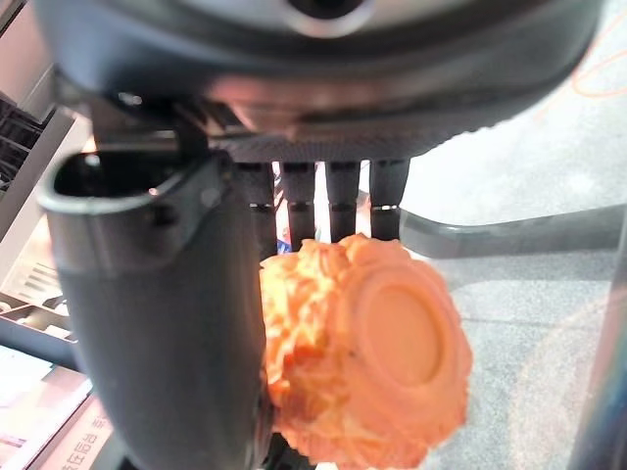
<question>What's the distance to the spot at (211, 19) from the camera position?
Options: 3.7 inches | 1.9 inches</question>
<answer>1.9 inches</answer>
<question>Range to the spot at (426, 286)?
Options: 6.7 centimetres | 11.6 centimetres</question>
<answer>11.6 centimetres</answer>
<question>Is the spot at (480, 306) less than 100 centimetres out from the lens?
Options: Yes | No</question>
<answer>Yes</answer>
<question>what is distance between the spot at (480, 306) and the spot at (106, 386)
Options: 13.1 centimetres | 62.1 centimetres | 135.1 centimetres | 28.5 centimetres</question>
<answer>62.1 centimetres</answer>
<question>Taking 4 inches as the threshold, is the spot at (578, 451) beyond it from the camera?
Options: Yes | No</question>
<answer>Yes</answer>
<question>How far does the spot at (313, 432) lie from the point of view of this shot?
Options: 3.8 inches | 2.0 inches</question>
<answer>3.8 inches</answer>
